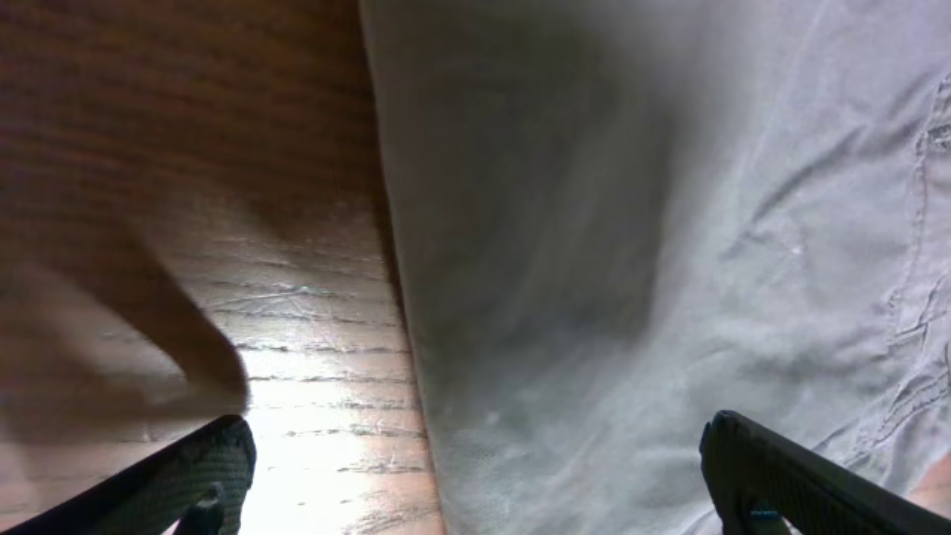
Measured at the fingertips, my distance to the grey cloth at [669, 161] is 0.08m.
